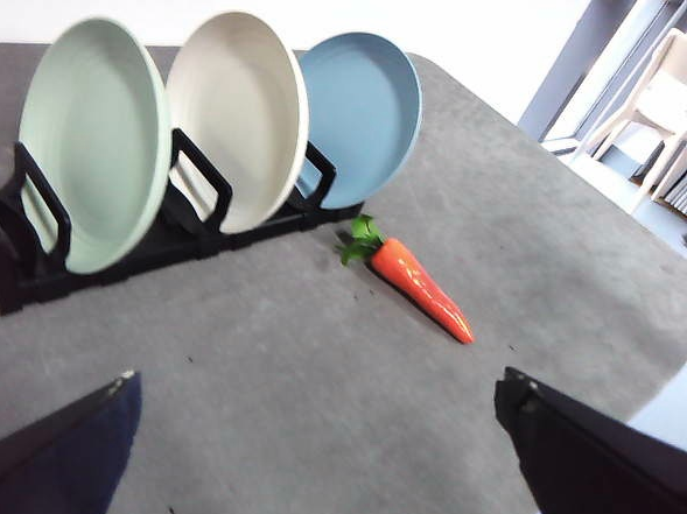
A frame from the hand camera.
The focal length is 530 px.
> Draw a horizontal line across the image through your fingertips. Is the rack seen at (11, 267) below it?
no
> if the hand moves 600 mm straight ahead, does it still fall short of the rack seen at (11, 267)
no
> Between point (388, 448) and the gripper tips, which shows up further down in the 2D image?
point (388, 448)
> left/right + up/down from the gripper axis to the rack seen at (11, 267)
23 cm to the left; 6 cm down
